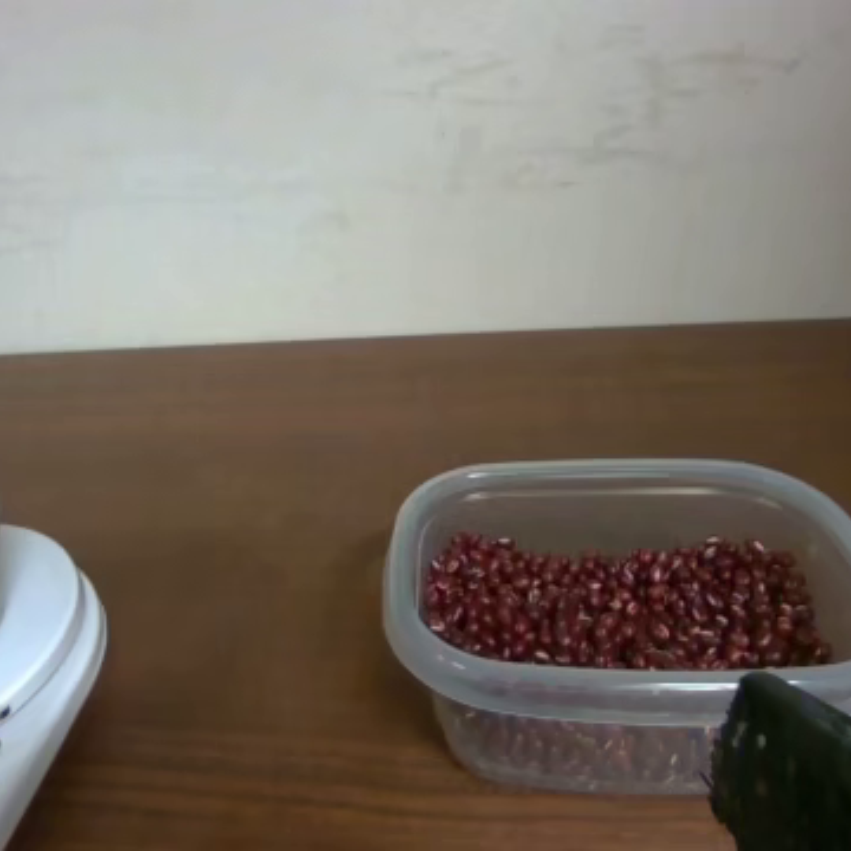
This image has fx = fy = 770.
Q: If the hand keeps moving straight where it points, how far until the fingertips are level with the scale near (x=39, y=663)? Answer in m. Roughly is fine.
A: ~0.16 m.
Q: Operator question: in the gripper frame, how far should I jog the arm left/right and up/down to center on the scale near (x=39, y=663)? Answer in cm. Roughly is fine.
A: Left: 12 cm and down: 13 cm.
